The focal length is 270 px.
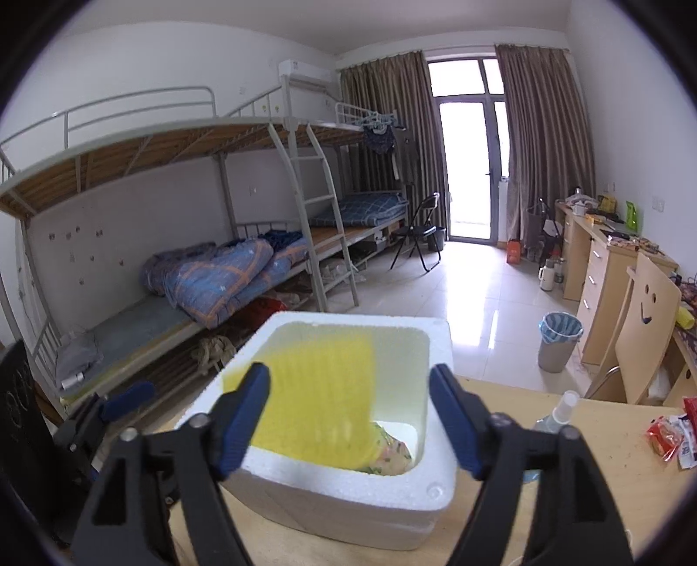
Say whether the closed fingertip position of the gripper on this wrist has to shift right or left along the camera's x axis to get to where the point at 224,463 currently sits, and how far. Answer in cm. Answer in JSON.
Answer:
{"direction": "left", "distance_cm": 4.1}

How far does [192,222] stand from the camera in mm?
1999

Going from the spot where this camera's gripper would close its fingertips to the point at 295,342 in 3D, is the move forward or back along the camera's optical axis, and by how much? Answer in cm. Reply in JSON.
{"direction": "forward", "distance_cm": 13.0}

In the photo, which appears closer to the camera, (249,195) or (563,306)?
(563,306)

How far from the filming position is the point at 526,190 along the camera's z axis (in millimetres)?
2414

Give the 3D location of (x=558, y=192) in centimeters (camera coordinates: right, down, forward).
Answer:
(246.2, -122.1, 223.6)

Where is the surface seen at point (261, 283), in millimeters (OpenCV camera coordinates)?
(-511, -77, 1498)

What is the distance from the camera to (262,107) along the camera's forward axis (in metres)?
2.22

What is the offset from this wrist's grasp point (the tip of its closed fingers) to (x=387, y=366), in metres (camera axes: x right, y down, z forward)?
(0.036, 0.031, 0.121)

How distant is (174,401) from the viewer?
1.26 metres

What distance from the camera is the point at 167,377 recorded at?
4.389ft

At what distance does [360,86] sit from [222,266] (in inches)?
133.22

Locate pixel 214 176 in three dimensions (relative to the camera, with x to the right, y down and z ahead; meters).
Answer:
(-1.246, -1.119, 2.076)

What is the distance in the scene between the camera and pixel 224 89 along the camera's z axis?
1836 mm

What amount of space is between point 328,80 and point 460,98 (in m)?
1.83

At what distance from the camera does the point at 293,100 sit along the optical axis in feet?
8.43

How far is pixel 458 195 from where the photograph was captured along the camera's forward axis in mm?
3158

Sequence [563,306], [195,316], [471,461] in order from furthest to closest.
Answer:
[563,306], [195,316], [471,461]

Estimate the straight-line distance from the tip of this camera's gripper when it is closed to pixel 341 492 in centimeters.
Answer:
6.4

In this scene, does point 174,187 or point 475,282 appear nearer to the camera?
point 174,187

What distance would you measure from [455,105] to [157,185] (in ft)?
11.41

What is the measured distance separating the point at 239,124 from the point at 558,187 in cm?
326.0

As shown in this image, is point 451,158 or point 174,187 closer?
point 174,187

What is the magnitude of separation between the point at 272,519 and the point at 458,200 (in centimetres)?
370.1

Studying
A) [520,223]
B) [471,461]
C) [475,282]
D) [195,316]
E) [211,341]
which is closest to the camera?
[471,461]

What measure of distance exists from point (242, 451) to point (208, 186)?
256.0 centimetres

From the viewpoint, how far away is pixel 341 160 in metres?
3.52
